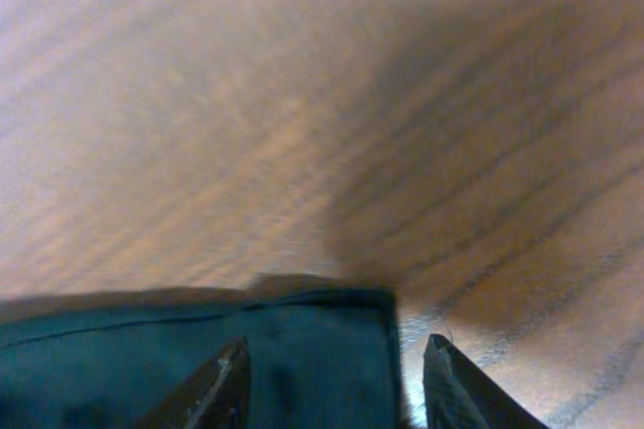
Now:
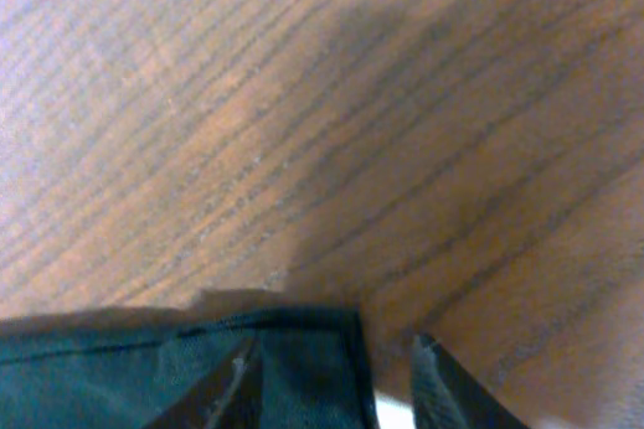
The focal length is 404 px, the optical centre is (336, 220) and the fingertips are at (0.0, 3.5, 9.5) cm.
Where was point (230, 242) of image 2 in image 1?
[286, 235]
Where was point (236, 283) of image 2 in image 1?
[289, 269]
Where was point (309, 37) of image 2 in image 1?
[360, 73]
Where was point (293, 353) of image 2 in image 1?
[338, 325]
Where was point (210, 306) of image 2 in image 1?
[266, 287]
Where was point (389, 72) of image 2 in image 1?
[425, 106]
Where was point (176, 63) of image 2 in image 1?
[246, 87]
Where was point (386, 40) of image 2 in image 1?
[424, 80]
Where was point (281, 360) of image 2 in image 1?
[327, 330]
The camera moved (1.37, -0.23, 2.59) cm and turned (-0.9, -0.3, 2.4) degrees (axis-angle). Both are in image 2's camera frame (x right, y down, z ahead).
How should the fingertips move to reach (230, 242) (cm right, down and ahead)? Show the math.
Match in image 1: (286, 235)
Lens distortion: small
Without the rotation = (286, 235) rotated by (0.9, 0.3, -2.4) degrees = (289, 231)
Shift in x = 289 − 230 = 59 px
Pixels from centre = 289 − 336 = -47 px
Depth = (focal length × move right − pixels from centre × move ahead) / shift = (404 × 1.37 − (-47) × 2.59) / 59 = (553.48 − (-121.73)) / 59 = 675.21 / 59 = 11.4 cm
Right of the camera = (x − centre x) × depth / focal length = (230 − 336) × 11.4 / 404 = -3.0 cm
Down from the camera = (y − centre y) × depth / focal length = (242 − 220) × 11.4 / 404 = 0.6 cm
From the fingertips = (right, down, depth) − fingertips = (-3.0, 0.6, 11.4) − (0.0, 3.5, 9.5) = (-3.0, -2.9, 1.9) cm
Would closing now pinch that exact spot? no
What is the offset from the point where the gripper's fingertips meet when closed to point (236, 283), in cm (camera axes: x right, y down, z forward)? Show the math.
Match in image 1: (289, 269)
Lens distortion: small
Without the rotation = (289, 269) rotated by (0.9, 0.3, -2.4) degrees = (293, 264)
Shift in x = 293 − 236 = 57 px
Pixels from centre = 293 − 336 = -43 px
Depth = (focal length × move right − pixels from centre × move ahead) / shift = (404 × 1.37 − (-43) × 2.59) / 57 = (553.48 − (-111.37)) / 57 = 664.85 / 57 = 11.7 cm
Right of the camera = (x − centre x) × depth / focal length = (236 − 336) × 11.7 / 404 = -2.9 cm
Down from the camera = (y − centre y) × depth / focal length = (283 − 220) × 11.7 / 404 = 1.8 cm
From the fingertips = (right, down, depth) − fingertips = (-2.9, 1.8, 11.7) − (0.0, 3.5, 9.5) = (-2.9, -1.7, 2.2) cm
Would closing now pinch that exact spot? no
